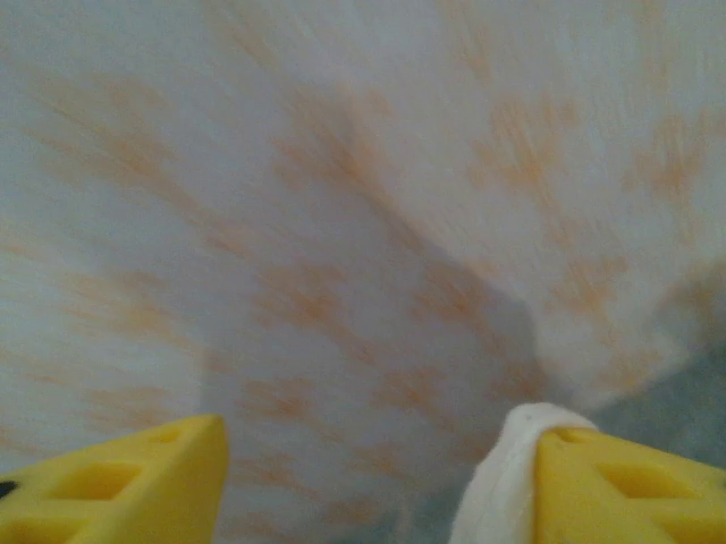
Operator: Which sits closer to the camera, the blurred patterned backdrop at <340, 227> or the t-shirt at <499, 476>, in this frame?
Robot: t-shirt
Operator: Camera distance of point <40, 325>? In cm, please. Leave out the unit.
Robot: 22.9
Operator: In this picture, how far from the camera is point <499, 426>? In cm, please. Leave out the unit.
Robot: 38.3
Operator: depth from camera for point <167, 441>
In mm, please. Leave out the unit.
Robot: 79
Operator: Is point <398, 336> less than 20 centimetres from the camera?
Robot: nope
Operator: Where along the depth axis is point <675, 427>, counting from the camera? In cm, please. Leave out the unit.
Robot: 35.2
